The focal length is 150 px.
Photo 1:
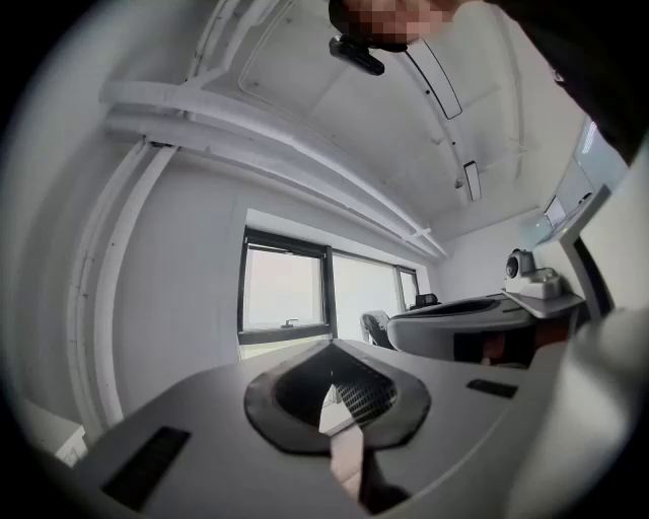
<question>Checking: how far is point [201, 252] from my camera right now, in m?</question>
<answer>The camera is 0.75 m from point [201, 252].</answer>
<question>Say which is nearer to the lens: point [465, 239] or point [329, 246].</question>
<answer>The closer one is point [329, 246].</answer>
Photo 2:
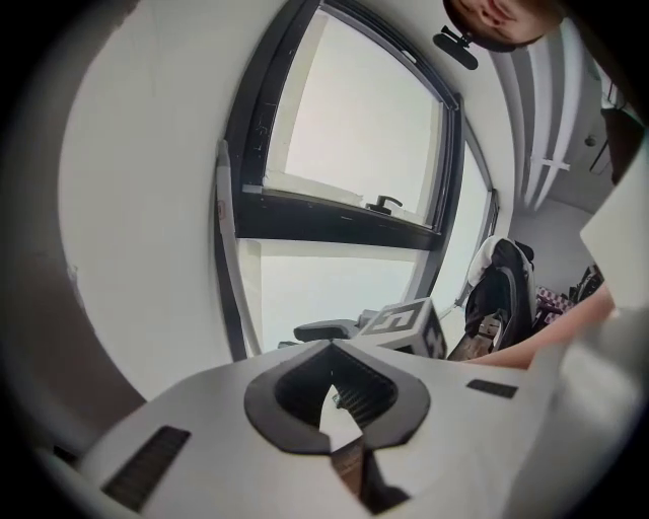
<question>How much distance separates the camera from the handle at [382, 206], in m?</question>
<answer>0.50 m from the camera.</answer>
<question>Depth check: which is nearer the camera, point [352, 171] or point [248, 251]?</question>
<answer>Point [248, 251], by the look of it.</answer>
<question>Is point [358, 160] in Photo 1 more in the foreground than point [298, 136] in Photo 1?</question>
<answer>no</answer>
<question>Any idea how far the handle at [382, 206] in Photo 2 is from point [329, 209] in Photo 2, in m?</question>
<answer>Roughly 0.24 m.</answer>
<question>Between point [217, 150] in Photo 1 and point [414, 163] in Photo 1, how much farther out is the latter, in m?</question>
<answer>I'd say 1.44 m.</answer>
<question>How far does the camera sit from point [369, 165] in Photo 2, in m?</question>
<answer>It's 0.45 m away.</answer>
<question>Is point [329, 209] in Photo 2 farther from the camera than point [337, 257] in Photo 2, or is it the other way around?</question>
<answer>Point [337, 257] in Photo 2 sits farther back.</answer>
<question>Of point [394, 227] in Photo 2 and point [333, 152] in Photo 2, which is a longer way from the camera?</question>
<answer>Farther: point [394, 227] in Photo 2</answer>
